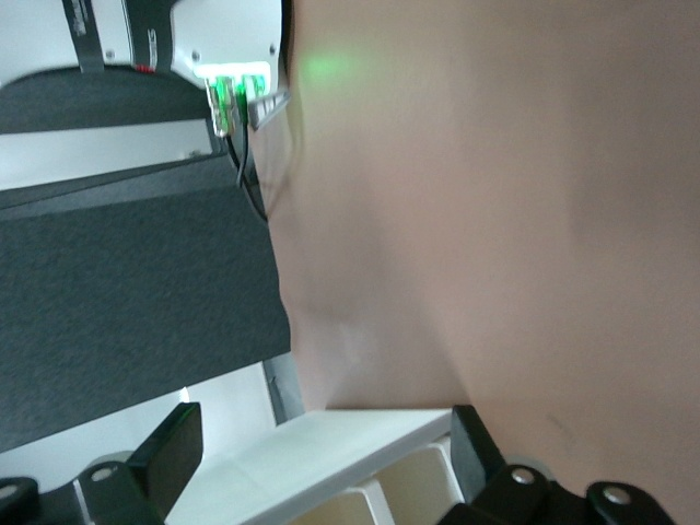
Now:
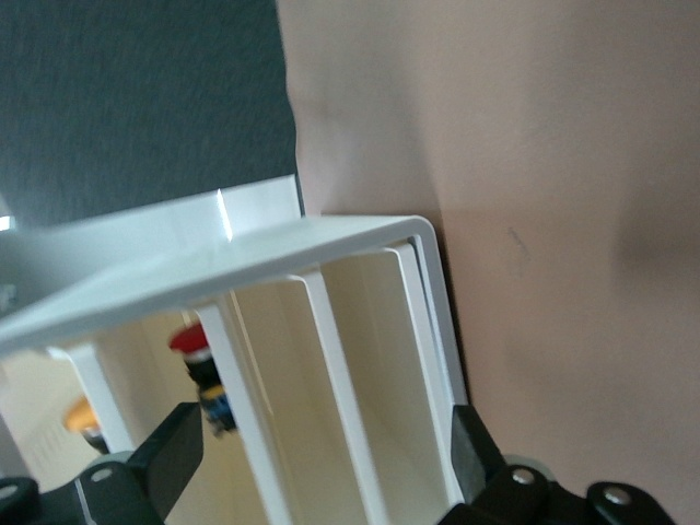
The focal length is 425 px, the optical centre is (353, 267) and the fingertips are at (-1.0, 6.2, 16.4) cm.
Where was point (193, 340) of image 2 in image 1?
out of view
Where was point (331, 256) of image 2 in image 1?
[388, 461]
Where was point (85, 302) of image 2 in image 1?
out of view
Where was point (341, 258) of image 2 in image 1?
[396, 461]
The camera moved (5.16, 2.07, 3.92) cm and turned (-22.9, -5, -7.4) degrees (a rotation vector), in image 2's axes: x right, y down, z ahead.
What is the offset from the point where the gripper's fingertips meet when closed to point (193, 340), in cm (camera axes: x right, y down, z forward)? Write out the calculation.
In image 1: out of view, so can't triangulate
Depth by eye ≈ 28.0 cm
Right of the camera = (x - centre x) · depth / focal length = (193 - 353) · 28.0 / 425 = -10.5 cm
Down from the camera = (y - centre y) · depth / focal length = (340 - 267) · 28.0 / 425 = 4.8 cm
Offset = (right, down, depth) - fingertips = (-10.5, 4.8, 28.0) - (-1.0, 6.2, 16.4) = (-9.5, -1.4, 11.6) cm
Would closing now pinch that exact spot? no
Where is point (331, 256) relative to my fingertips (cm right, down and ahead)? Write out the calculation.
In image 1: (388, 461)
Lens distortion: small
With the camera's turn undone = (388, 461) rotated by (22.9, 5, 7.4) degrees = (408, 285)
Parallax in x = 408 - 331 = 77 px
Pixels from centre = 408 - 353 = 55 px
Depth = (focal length · move right - pixels from centre · move ahead) / parallax = (425 · 5.16 - 55 · 3.92) / 77 = (2193 - 215.6) / 77 = 1977.4 / 77 = 25.7 cm
Right of the camera = (x - centre x) · depth / focal length = (331 - 353) · 25.7 / 425 = -1.3 cm
Down from the camera = (y - centre y) · depth / focal length = (256 - 267) · 25.7 / 425 = -0.7 cm
Offset = (right, down, depth) - fingertips = (-1.3, -0.7, 25.7) - (-1.0, 6.2, 16.4) = (-0.3, -6.9, 9.3) cm
Would closing now pinch that exact spot? no
